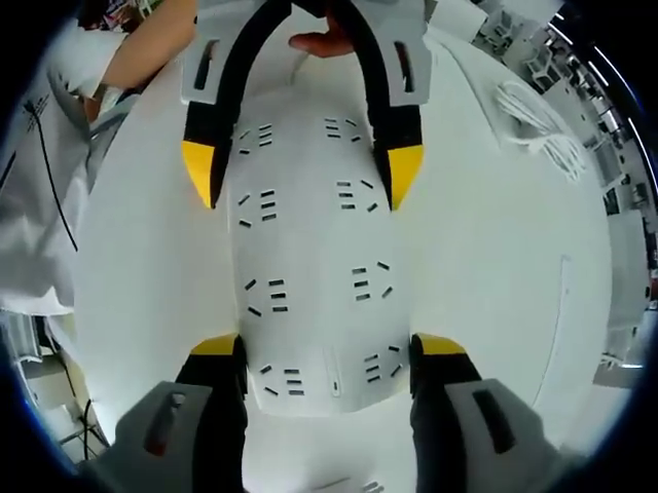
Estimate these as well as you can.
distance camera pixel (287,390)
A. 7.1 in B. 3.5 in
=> B
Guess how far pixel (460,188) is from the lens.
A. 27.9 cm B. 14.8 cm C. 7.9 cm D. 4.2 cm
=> B
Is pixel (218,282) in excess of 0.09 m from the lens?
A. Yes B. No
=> A
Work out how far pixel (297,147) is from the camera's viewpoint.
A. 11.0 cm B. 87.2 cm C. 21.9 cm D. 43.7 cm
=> A
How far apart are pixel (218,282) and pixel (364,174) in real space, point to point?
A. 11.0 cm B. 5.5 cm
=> A
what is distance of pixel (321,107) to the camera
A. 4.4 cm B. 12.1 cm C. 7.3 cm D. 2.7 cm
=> B
